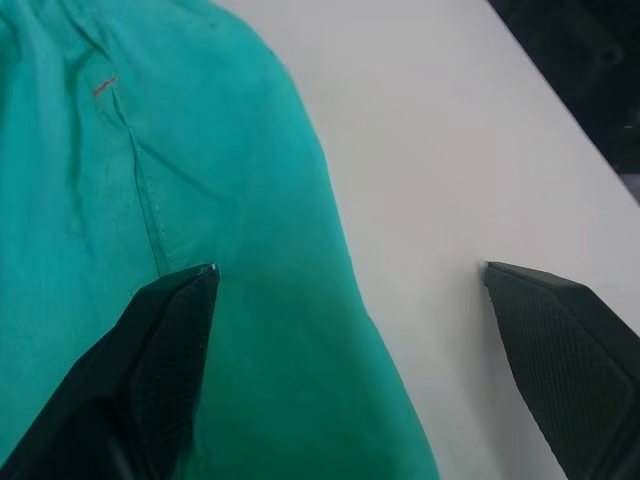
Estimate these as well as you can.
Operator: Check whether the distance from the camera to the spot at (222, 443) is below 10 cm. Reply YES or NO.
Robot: YES
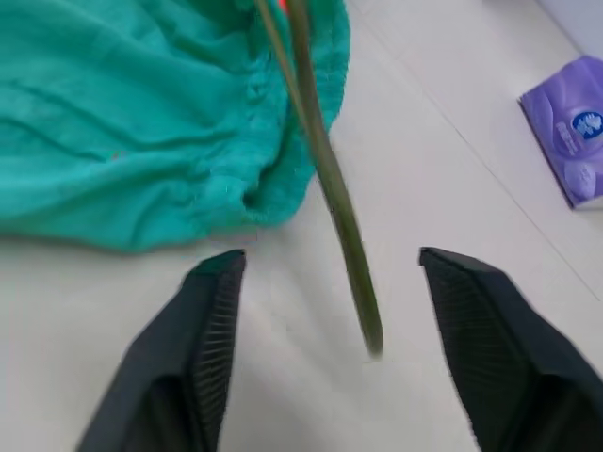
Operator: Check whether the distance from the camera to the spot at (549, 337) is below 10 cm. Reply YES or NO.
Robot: YES
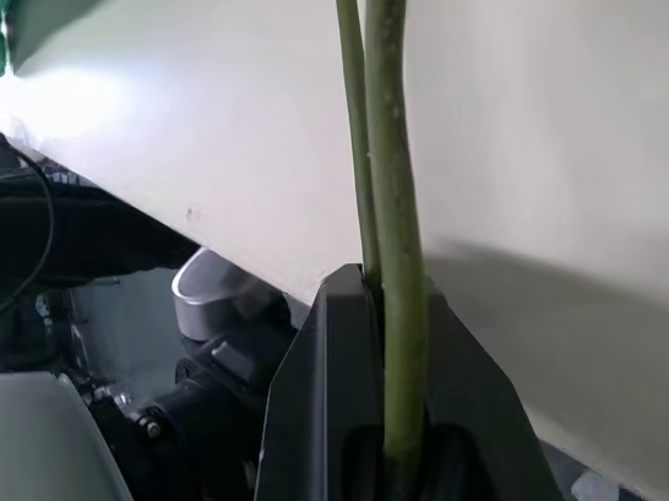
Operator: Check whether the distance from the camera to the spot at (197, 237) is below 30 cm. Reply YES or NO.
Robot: YES
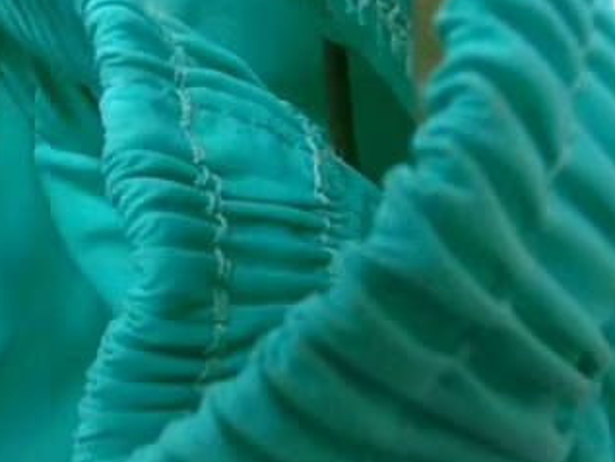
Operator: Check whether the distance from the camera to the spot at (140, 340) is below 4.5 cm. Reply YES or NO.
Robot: NO
